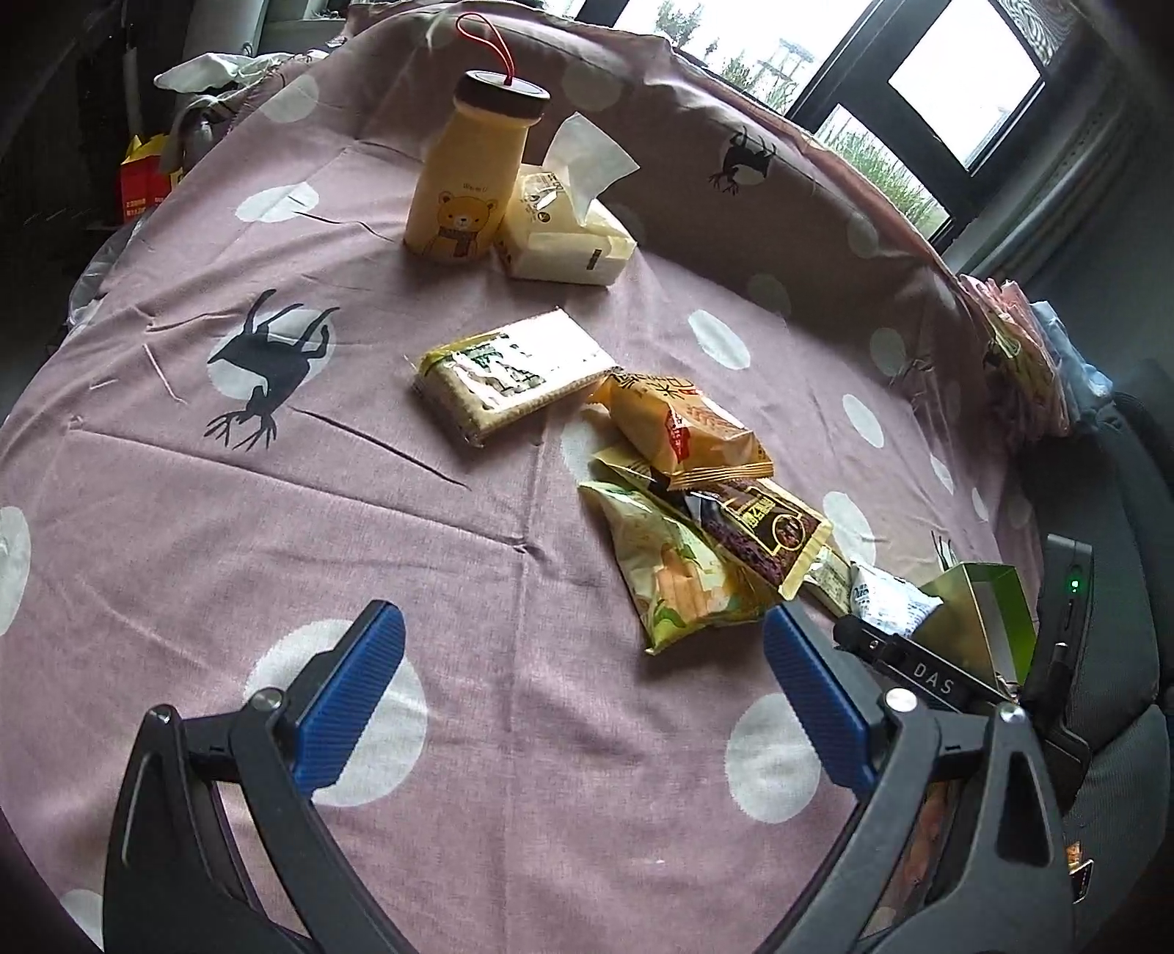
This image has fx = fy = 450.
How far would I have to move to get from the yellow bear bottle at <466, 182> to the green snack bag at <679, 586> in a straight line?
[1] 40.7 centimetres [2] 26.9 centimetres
2

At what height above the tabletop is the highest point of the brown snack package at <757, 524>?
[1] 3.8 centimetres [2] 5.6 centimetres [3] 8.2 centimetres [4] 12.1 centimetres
1

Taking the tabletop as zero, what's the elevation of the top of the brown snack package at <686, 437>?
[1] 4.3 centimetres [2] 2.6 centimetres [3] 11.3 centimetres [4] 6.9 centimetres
1

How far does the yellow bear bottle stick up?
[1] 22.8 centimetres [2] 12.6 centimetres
2

